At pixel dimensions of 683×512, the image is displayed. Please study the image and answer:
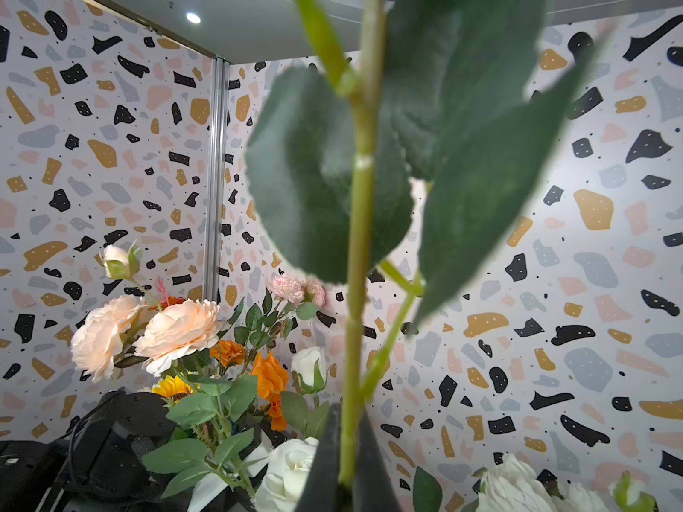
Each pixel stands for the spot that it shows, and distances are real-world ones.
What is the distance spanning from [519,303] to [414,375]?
9.47 inches

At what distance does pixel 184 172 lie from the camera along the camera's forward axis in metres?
0.79

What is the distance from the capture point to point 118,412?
0.27 metres

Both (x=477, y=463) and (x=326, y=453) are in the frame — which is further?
(x=477, y=463)

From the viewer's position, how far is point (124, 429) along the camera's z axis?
0.863 feet

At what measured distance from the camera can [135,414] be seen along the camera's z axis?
276mm

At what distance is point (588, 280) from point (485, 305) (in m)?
0.15

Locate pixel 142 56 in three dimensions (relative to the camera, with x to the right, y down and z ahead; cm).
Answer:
(-46.0, -43.3, 67.2)

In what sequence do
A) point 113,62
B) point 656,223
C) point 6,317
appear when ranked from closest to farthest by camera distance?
point 656,223, point 6,317, point 113,62

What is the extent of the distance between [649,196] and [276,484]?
56.4 centimetres

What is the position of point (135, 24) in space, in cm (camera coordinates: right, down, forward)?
(-46.2, -48.6, 65.1)

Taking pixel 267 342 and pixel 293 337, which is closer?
pixel 267 342

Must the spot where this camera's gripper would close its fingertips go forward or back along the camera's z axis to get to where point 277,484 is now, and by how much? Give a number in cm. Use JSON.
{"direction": "forward", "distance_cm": 19.3}

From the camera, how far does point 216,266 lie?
0.90 metres

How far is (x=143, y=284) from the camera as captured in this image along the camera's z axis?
771 mm

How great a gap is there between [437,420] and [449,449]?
0.05 m

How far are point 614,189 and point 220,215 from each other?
34.87 inches

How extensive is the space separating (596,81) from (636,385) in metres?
0.40

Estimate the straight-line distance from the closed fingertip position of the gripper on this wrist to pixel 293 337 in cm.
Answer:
69.7

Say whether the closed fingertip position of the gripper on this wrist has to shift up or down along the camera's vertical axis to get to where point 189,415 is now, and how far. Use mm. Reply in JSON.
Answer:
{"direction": "down", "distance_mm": 101}

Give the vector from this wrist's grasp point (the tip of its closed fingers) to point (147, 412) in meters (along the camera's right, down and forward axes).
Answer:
(-0.190, 0.091, 0.186)

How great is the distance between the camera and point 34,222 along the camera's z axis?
591 mm

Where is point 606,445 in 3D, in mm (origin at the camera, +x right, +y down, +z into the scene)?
(394, 262, 418)

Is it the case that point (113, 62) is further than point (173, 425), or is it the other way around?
point (113, 62)

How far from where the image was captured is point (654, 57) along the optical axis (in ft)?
1.19

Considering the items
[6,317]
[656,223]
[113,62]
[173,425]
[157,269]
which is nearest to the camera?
[173,425]

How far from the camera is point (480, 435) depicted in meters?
0.52
